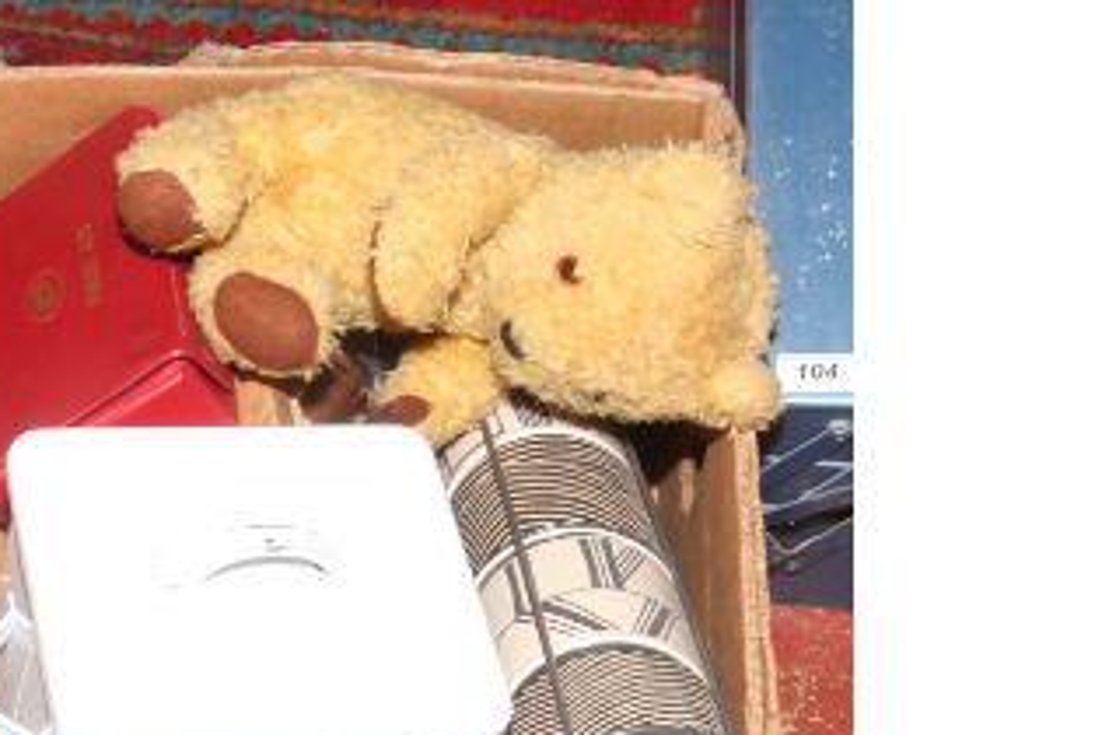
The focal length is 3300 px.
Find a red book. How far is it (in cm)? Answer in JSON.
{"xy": [75, 316], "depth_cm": 153.9}
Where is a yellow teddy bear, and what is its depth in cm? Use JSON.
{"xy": [460, 257], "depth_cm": 146.4}
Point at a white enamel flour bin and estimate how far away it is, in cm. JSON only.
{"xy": [218, 687], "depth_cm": 131.0}
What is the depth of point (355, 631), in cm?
133.7
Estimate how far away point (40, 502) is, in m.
1.356
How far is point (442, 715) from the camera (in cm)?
131.8
